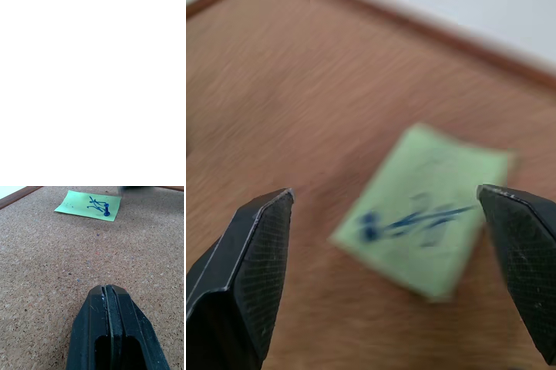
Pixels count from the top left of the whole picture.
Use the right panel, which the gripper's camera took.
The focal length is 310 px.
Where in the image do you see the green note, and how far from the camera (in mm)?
[428,223], 131 mm

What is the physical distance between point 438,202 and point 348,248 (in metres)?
0.045

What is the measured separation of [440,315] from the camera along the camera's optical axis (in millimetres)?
110

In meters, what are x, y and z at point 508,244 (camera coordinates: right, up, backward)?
(0.039, -0.017, -0.088)

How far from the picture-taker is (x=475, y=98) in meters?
0.169

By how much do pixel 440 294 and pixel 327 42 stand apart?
176 mm

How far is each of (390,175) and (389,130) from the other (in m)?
0.028

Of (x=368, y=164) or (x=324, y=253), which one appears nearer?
(x=324, y=253)

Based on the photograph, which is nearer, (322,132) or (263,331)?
(263,331)

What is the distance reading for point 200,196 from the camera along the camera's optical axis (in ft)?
0.483

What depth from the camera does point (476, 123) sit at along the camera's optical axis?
0.160 meters

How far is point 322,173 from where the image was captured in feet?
0.492

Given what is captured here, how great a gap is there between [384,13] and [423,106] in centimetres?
9.6

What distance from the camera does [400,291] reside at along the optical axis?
0.118m

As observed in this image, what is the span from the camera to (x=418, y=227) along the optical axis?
0.430 feet

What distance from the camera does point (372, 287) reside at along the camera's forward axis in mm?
119

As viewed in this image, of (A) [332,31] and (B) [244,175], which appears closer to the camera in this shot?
(B) [244,175]

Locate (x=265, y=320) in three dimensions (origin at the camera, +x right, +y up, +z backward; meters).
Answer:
(-0.025, -0.032, -0.069)
